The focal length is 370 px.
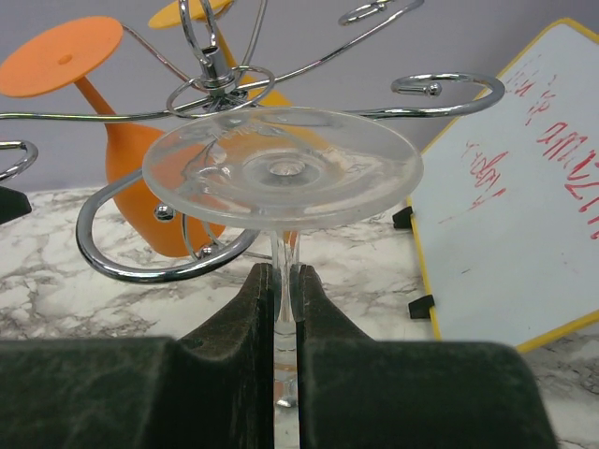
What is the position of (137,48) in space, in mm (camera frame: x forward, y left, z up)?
(523, 238, 258)

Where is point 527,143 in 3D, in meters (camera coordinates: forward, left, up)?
(0.393, -0.244, 0.091)

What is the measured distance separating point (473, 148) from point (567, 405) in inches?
11.86

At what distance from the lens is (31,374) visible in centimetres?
3.2

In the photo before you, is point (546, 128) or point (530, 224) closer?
point (530, 224)

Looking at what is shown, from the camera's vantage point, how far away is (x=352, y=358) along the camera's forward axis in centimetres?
3.2

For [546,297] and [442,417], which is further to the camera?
[546,297]

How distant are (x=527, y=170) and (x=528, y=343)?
0.180 m

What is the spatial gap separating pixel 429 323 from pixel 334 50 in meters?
0.367

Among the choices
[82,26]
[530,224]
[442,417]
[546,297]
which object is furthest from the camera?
[530,224]

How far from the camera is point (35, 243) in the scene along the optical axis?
61.8 cm

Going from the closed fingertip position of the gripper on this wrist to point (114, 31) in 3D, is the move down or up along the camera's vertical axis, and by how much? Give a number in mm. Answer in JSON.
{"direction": "up", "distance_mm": 131}

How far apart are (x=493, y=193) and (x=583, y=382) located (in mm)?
210

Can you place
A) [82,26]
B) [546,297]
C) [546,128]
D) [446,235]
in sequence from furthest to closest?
[446,235] > [546,128] > [546,297] > [82,26]

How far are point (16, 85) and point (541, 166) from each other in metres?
0.427

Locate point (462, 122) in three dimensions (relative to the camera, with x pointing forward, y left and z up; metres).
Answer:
(0.514, -0.226, 0.148)

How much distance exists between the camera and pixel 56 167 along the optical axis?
0.704 meters

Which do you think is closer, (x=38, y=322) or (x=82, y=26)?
(x=82, y=26)

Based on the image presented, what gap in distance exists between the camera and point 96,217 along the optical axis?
0.650 metres

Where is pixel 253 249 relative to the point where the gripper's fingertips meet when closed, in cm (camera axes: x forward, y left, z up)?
(39.9, 6.8, -1.4)

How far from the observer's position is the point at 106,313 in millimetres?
496

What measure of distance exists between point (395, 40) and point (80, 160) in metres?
0.594

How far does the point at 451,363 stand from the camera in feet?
0.105

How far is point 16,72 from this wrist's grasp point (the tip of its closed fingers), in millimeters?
192

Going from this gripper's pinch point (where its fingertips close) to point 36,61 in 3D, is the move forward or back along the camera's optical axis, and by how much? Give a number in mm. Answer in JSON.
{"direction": "forward", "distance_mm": 56}

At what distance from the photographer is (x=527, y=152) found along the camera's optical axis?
38.7 centimetres

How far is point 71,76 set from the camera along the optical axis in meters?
0.186
